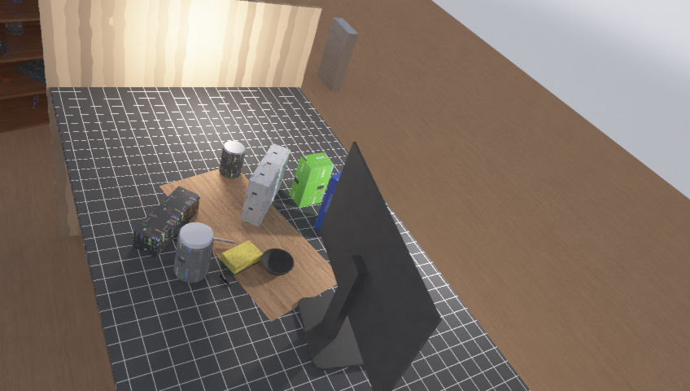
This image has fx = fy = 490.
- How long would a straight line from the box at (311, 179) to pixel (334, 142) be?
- about 1.5 ft
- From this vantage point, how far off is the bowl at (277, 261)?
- about 4.8 ft
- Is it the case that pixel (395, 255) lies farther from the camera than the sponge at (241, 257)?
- nope
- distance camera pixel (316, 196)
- about 5.5 ft
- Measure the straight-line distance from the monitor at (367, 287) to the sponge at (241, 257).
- about 1.4 ft
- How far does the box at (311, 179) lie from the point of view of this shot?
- about 5.3 ft
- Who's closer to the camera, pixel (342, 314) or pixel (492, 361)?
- pixel (342, 314)
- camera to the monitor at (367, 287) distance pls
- about 3.8 ft
